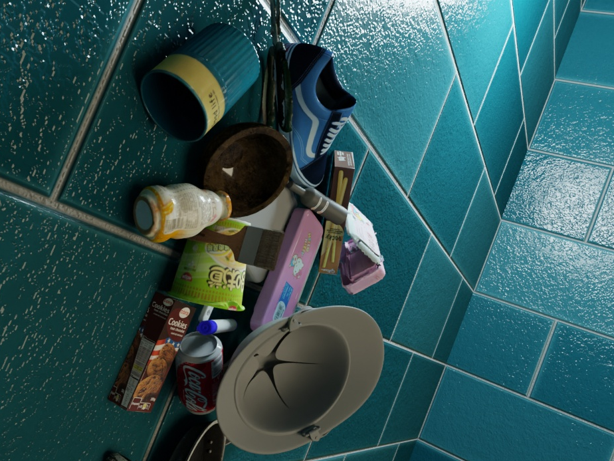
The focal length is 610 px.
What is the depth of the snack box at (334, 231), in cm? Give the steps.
Opposite edges: (345, 151), (327, 274)
Real size ≈ 21.1 cm
Size in the image = √((345 - 327)² + (274 - 151)²) = 124 px
Depth = focal length · real size / size in the image = 610 · 21.1 / 124 = 103.8 cm
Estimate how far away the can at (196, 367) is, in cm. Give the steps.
Opposite edges: (210, 334), (194, 414)
Real size ≈ 11.1 cm
Size in the image = √((210 - 194)² + (414 - 334)²) = 82 px
Depth = focal length · real size / size in the image = 610 · 11.1 / 82 = 82.6 cm
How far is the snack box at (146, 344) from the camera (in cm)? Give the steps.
Opposite edges: (175, 298), (126, 409)
Real size ≈ 15.0 cm
Size in the image = √((175 - 126)² + (409 - 298)²) = 121 px
Depth = focal length · real size / size in the image = 610 · 15.0 / 121 = 75.6 cm
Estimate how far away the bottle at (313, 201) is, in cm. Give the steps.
Opposite edges: (287, 184), (346, 220)
Real size ≈ 10.6 cm
Size in the image = √((346 - 287)² + (220 - 184)²) = 69 px
Depth = focal length · real size / size in the image = 610 · 10.6 / 69 = 93.7 cm
